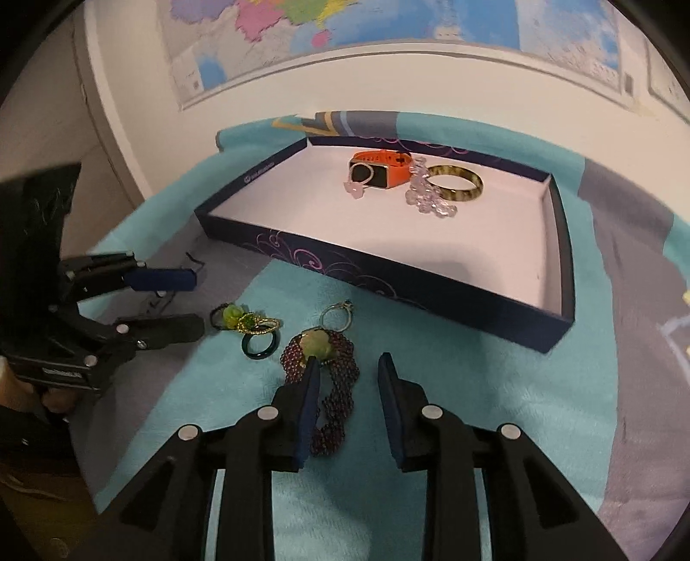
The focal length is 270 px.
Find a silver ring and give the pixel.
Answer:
[337, 317]

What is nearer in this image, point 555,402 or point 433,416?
point 433,416

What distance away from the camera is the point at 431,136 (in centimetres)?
28.3

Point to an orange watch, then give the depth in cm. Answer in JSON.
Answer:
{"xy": [380, 171], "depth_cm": 21.9}

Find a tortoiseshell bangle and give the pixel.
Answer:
[456, 184]

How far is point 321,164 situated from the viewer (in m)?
0.291

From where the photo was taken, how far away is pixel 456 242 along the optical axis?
17.4 cm

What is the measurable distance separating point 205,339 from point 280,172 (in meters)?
0.216

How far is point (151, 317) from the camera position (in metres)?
0.116

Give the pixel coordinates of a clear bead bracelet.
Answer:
(426, 199)

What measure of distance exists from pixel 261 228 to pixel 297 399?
0.407 feet

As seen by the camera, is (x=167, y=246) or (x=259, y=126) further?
(x=259, y=126)

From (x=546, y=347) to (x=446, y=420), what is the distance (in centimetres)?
8.4

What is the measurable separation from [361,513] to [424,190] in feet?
0.734

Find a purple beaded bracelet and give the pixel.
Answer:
[340,380]

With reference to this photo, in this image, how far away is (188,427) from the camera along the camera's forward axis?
6.5cm

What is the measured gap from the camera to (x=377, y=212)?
20.9cm

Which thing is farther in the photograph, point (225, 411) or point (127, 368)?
point (127, 368)

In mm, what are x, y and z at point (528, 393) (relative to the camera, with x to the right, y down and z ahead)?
(91, 47, 102)

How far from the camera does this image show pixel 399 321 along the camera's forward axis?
14.3 centimetres

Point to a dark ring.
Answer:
(258,347)

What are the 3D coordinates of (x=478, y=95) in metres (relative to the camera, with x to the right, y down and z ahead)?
(0.162, -0.250, 0.223)

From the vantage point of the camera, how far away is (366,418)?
11.3cm
